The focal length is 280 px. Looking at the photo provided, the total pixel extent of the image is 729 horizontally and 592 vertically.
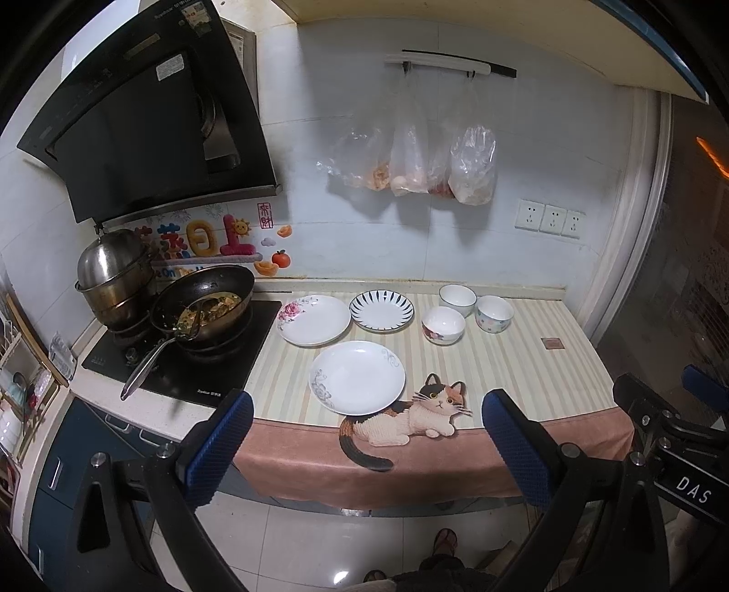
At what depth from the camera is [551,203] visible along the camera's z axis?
692mm

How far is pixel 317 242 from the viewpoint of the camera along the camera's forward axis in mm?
855

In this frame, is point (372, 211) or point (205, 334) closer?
point (205, 334)

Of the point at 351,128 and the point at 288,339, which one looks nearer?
the point at 351,128

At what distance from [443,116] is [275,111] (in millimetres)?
441

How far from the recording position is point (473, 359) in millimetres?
701

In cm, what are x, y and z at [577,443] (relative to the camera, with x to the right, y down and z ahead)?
(49.5, 31.7, 46.2)

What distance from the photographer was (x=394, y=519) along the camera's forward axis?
993mm

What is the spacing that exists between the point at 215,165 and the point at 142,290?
49.1 centimetres

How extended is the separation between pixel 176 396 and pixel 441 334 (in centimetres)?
71.4

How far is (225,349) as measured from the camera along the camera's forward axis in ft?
2.249

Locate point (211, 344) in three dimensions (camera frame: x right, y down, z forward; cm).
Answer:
(-40.4, 9.1, 64.6)

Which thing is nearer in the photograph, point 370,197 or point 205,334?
point 205,334

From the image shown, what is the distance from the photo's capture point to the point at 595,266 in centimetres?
75.6

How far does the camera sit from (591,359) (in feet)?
2.181

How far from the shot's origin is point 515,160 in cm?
63.2

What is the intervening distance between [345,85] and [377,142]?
194 millimetres

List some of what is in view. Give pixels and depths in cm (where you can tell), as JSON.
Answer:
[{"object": "rose-patterned plate", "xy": [315, 320], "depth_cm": 83.3}, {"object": "steel pot", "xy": [116, 282]}, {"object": "range hood", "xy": [146, 119]}, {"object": "stove", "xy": [182, 360], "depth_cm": 67.5}, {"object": "blue-striped plate", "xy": [382, 311], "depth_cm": 86.3}, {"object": "white plate", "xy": [358, 377], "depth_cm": 65.8}]
